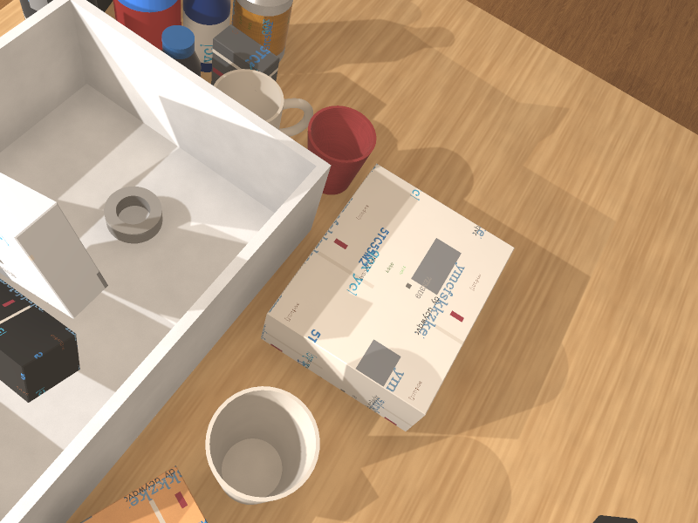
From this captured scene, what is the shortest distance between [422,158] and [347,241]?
19.5cm

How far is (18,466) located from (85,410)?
0.066 m

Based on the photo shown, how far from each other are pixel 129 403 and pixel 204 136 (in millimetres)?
291

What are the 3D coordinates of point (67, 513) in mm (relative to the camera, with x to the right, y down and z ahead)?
(-221, 199, 544)

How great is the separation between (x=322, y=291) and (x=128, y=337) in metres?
0.182

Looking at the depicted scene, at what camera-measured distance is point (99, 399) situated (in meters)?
0.601

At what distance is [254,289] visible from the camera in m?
0.653

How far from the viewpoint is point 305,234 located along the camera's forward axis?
71.4 centimetres

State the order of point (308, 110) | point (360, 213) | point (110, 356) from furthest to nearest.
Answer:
point (308, 110), point (360, 213), point (110, 356)

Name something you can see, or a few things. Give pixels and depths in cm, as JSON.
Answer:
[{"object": "box", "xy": [388, 297], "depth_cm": 63.2}, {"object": "cup", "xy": [340, 142], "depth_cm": 74.3}]

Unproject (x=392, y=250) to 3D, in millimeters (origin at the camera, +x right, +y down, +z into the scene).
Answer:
(41, -10, 656)

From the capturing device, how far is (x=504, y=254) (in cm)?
67.9

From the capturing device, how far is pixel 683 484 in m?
0.678

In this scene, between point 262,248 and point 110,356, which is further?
point 110,356

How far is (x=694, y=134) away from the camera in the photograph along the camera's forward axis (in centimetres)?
90.1

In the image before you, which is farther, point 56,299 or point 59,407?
point 59,407

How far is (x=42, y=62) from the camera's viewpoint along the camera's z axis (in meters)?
0.661

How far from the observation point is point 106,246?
0.665 metres
